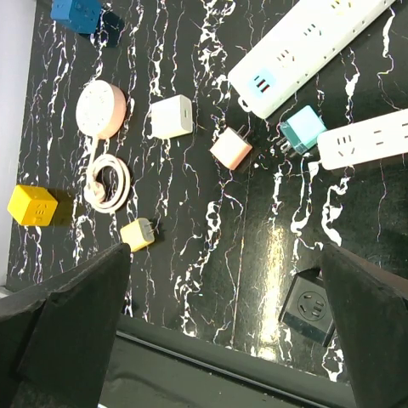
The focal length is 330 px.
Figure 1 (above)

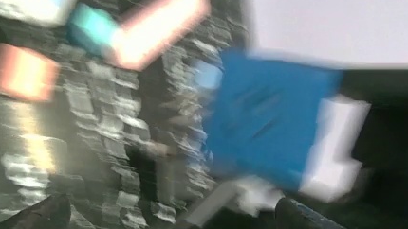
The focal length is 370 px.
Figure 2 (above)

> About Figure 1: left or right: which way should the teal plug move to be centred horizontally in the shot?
Left
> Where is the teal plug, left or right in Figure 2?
Left
